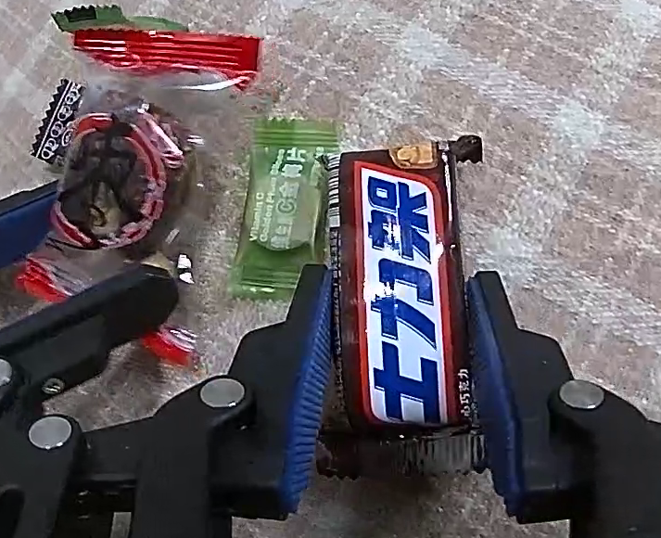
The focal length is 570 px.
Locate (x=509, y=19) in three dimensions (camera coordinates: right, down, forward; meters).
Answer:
(0.047, -0.065, 0.135)

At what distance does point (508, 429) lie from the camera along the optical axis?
7.8cm

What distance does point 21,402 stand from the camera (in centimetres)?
10.2

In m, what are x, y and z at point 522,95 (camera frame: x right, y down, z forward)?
(0.048, -0.042, 0.132)

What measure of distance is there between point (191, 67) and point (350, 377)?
0.283 ft

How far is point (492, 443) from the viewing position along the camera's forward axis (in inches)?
3.42

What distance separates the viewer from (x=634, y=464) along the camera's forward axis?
0.064 m

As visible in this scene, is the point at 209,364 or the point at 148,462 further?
the point at 209,364

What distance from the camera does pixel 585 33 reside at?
12.8 cm

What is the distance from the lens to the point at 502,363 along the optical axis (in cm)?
8.9

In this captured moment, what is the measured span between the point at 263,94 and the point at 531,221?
8.1 cm

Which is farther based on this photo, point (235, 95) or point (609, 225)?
point (235, 95)

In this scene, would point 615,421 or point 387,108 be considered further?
point 387,108

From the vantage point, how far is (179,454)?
0.073 meters

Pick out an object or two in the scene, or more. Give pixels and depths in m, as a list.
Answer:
- chocolate bar (405,288): 0.110 m

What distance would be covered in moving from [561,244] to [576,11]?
64mm

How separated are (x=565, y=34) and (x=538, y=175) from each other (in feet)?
0.131

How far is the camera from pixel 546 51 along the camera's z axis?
13.1cm
